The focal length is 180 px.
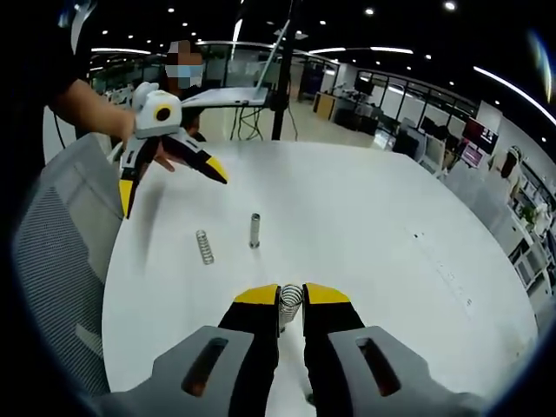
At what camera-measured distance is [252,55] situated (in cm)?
392.8

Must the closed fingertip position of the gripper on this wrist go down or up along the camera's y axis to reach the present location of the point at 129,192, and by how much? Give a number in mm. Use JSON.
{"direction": "up", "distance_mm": 77}

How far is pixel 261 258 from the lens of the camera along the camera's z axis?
24.7cm

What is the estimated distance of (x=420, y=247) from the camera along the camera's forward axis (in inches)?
12.32

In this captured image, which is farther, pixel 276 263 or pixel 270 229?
pixel 270 229

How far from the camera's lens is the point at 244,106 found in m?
0.423

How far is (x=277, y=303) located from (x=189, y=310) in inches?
6.04

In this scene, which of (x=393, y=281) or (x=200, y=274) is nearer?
(x=200, y=274)

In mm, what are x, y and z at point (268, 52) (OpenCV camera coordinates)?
(-481, -4408, 3944)

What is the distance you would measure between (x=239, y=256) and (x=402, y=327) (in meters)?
0.259

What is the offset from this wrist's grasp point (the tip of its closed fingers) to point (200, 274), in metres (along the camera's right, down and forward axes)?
(-0.114, 0.027, 0.083)

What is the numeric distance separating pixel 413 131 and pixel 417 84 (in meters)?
1.770

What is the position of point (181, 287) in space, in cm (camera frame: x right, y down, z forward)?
(-13.0, 10.3, 18.6)

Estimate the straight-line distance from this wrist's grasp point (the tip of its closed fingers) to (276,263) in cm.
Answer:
12.2

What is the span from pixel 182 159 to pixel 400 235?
44.6 centimetres

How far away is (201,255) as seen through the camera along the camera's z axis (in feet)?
0.756

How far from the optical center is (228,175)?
401mm

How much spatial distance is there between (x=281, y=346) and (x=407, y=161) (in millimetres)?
1011

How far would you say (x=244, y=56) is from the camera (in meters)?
3.930

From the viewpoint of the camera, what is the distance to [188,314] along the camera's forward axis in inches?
6.38

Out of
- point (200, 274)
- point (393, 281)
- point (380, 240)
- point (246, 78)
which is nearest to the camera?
point (200, 274)

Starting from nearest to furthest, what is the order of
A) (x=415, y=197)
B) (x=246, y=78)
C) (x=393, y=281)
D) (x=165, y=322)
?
1. (x=165, y=322)
2. (x=393, y=281)
3. (x=415, y=197)
4. (x=246, y=78)

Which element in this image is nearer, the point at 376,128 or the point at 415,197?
the point at 415,197

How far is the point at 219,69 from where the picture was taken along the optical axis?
13.192ft

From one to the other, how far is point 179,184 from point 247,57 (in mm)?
5603

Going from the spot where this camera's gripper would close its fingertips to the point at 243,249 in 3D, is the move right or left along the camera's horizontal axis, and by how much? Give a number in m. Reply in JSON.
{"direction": "left", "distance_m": 0.064}

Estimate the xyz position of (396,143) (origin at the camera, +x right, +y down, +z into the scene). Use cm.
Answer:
(289.5, -160.5, 398.7)
